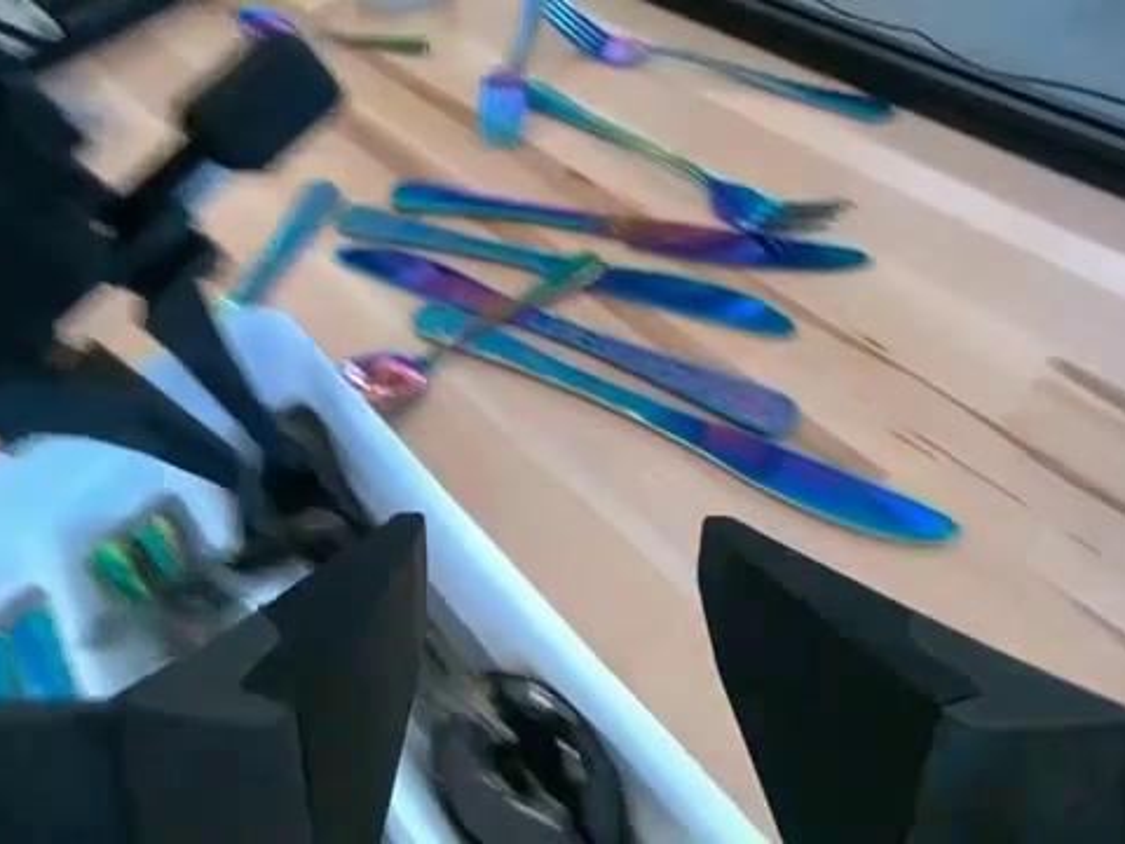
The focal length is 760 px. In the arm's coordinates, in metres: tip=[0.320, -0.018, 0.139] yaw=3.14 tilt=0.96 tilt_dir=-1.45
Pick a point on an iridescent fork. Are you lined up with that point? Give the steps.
Iridescent fork: pixel (744, 207)
Going straight down, the gripper lands at: (614, 716)
Error right in the image: about 0.079 m
Error up in the image: about 0.237 m
Image right, in the arm's axes = (cos(yaw), sin(yaw)) = (cos(3.14), sin(3.14)) = (-1.000, 0.002)
Image up, in the arm's axes = (-sin(yaw), cos(yaw)) = (-0.002, -1.000)
Move = error right * image right + error up * image up = 0.079 * (-1.000, 0.002) + 0.237 * (-0.002, -1.000) = (-0.079, -0.237) m
Target = tip + move = (0.320, -0.018) + (-0.079, -0.237) = (0.241, -0.255) m
Distance to move = sqrt((-0.079)^2 + (-0.237)^2) = 0.250 m
Lined up (within 0.02 m)? 0.250 >= 0.02, so no
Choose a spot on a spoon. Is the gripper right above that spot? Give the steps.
Spoon: pixel (390, 376)
Going straight down, the gripper lands at: (614, 716)
Error right in the image: about -0.083 m
Error up in the image: about 0.148 m
Image right, in the arm's axes = (cos(yaw), sin(yaw)) = (cos(3.14), sin(3.14)) = (-1.000, 0.002)
Image up, in the arm's axes = (-sin(yaw), cos(yaw)) = (-0.002, -1.000)
Move = error right * image right + error up * image up = -0.083 * (-1.000, 0.002) + 0.148 * (-0.002, -1.000) = (0.083, -0.148) m
Target = tip + move = (0.320, -0.018) + (0.083, -0.148) = (0.403, -0.166) m
Distance to move = sqrt(0.083^2 + (-0.148)^2) = 0.170 m
Lined up (within 0.02 m)? 0.170 >= 0.02, so no
